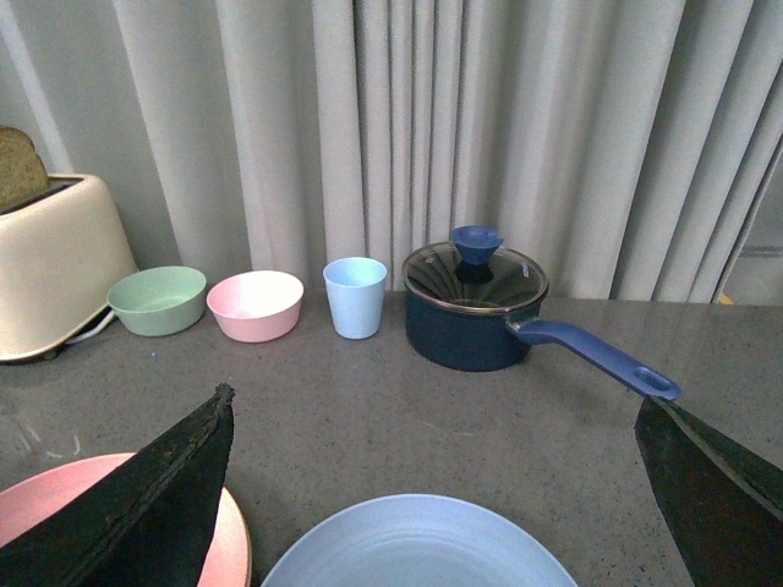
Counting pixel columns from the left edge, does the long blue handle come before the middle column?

no

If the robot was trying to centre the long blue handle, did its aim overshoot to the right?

no

